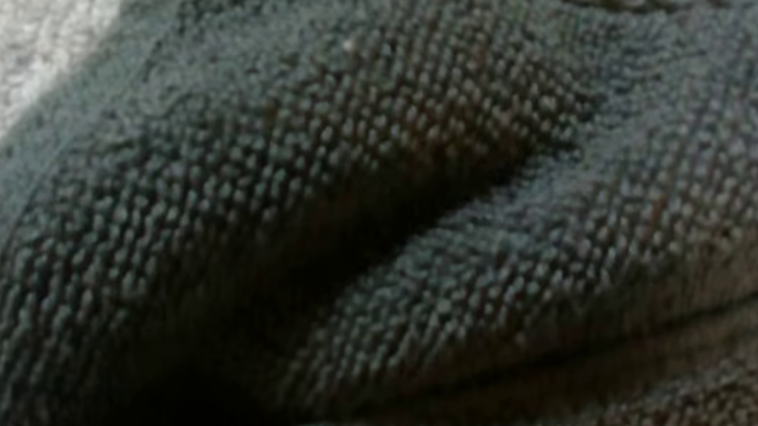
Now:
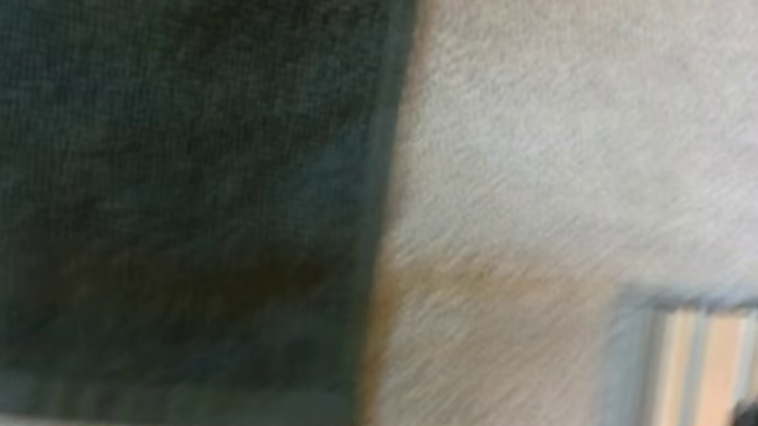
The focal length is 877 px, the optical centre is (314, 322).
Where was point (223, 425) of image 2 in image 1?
out of view
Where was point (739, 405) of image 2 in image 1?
out of view
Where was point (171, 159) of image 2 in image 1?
out of view
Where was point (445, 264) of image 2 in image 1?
out of view
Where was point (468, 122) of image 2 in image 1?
out of view
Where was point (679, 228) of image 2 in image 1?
out of view
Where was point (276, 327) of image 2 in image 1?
out of view
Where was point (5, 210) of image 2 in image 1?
out of view
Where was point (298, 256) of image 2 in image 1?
out of view
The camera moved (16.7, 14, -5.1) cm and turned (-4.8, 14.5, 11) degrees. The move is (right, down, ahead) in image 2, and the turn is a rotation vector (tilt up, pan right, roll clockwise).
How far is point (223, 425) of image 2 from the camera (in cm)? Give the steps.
Match in image 1: out of view, so can't triangulate
Estimated depth ~ 24.7 cm
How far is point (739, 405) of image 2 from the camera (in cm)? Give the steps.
Match in image 1: out of view, so can't triangulate
Estimated depth ~ 27.1 cm
